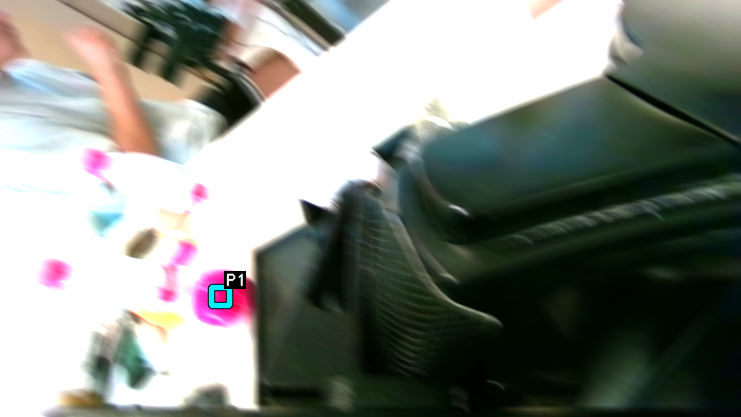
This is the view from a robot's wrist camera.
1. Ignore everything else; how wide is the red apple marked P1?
7 cm.
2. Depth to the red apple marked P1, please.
47 cm.
